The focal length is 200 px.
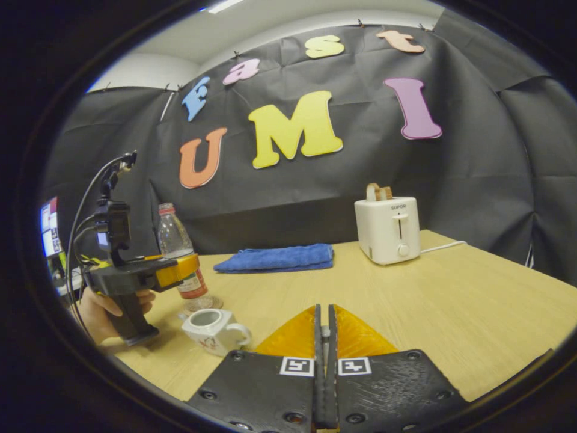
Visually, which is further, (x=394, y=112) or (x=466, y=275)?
(x=394, y=112)

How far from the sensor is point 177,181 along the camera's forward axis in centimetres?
90.1

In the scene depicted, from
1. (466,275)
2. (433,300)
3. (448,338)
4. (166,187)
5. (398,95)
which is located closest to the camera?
(448,338)

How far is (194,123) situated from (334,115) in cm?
81.3

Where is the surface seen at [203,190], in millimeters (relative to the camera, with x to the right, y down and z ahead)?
(-406, -135, 836)

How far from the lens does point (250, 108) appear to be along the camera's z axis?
2.459ft

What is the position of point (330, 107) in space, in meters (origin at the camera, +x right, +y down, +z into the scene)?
(0.134, -0.467, 0.604)

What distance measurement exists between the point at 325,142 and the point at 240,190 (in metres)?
0.393

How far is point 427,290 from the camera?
22.4cm

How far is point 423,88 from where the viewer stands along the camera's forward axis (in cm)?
41.4

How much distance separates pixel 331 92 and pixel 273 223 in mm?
632

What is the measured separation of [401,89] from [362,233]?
604mm

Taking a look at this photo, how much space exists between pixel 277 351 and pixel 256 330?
0.187m

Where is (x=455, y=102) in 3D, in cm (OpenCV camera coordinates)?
(57.5, -50.3, 37.1)

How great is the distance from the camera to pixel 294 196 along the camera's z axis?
0.681 m

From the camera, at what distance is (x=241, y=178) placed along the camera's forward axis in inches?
30.05

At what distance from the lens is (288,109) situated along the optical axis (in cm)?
67.5

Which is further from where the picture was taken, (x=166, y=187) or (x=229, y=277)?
(x=166, y=187)

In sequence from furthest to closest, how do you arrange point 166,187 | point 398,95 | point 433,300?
point 166,187
point 398,95
point 433,300

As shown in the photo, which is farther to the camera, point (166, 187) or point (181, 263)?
point (166, 187)

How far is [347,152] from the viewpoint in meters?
0.598

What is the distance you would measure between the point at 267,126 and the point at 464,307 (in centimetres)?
86.6

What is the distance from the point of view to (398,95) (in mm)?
464
